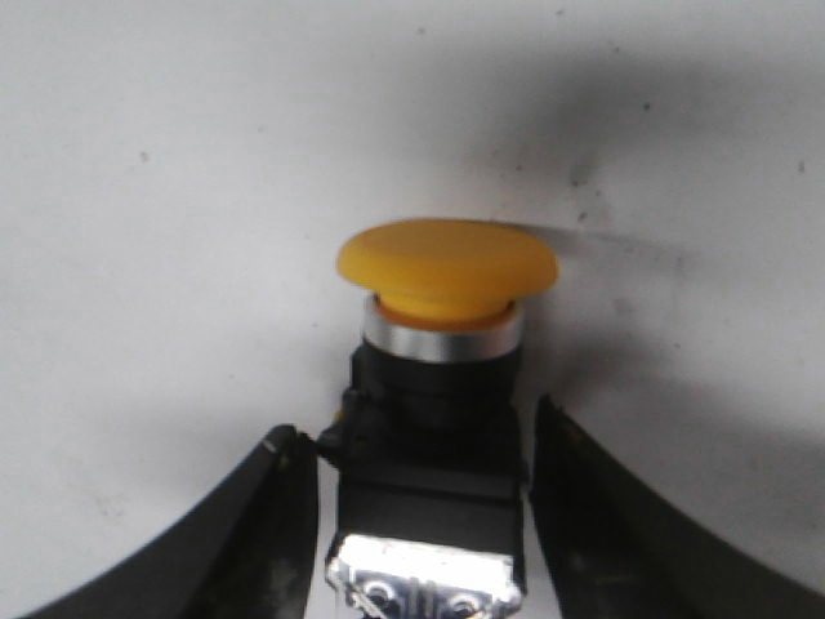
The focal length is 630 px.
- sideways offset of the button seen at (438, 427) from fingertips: Right: 0.2 centimeters.
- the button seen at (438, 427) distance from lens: 10.6 centimeters.
